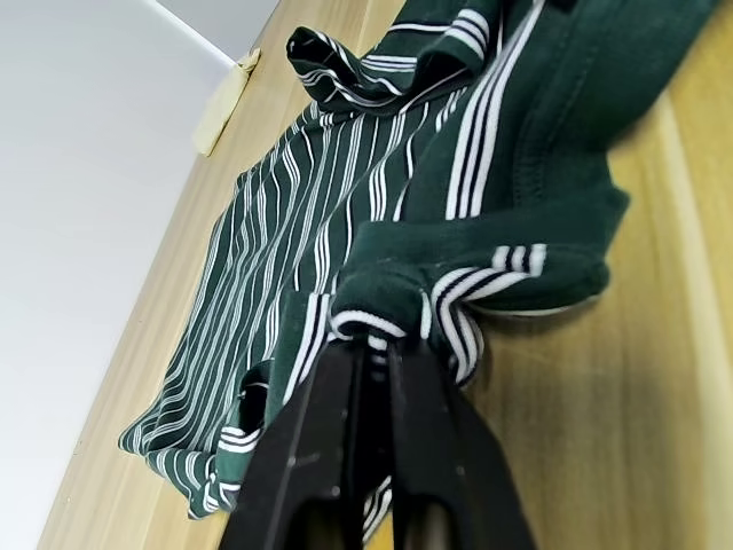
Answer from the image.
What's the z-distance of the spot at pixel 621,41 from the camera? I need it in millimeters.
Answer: ~96 mm
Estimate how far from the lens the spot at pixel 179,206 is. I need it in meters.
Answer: ~0.688 m
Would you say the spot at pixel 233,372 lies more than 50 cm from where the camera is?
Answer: no
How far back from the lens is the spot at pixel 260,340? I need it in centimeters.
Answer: ~22.3 cm
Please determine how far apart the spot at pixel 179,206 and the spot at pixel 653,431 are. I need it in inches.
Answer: ~30.9 in
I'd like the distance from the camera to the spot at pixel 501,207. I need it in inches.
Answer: ~4.0 in
